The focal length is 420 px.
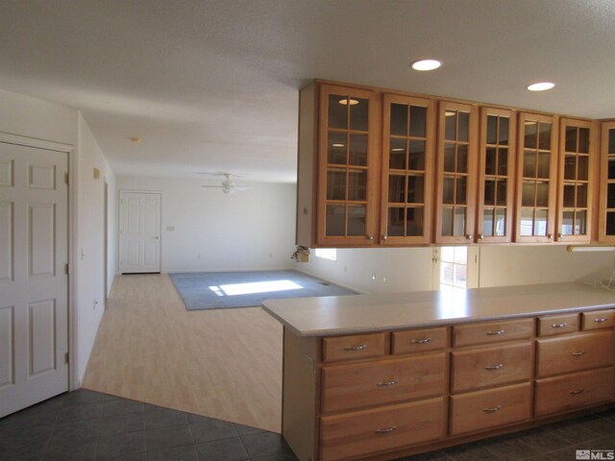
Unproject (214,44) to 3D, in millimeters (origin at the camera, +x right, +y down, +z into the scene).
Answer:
(-452, -907, 2072)

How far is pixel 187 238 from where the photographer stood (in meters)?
10.7

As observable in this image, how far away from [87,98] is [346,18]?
221 cm

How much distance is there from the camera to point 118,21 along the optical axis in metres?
1.84

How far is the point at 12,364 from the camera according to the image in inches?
121

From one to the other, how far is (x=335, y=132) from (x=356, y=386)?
151 cm

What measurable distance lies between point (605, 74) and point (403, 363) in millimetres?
2018

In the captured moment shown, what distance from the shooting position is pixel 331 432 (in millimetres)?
2305

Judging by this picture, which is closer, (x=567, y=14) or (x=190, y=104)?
(x=567, y=14)

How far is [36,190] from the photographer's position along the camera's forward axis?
319cm

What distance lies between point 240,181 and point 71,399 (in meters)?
8.09

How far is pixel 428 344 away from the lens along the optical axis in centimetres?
253

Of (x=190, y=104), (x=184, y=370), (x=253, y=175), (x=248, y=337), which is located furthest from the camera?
(x=253, y=175)

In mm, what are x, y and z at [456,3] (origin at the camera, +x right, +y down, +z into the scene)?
(572, -870, 1626)

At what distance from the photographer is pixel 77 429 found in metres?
2.91

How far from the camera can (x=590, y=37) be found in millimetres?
1916

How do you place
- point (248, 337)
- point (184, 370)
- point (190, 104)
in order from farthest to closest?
point (248, 337), point (184, 370), point (190, 104)

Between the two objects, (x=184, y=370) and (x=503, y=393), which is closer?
(x=503, y=393)

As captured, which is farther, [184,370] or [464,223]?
[184,370]

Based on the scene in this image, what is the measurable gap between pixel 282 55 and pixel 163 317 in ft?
16.5

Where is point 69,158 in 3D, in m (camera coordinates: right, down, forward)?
(-1.92, -0.58, 3.43)

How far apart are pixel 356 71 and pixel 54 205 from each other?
2536mm

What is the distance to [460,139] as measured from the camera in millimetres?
2984
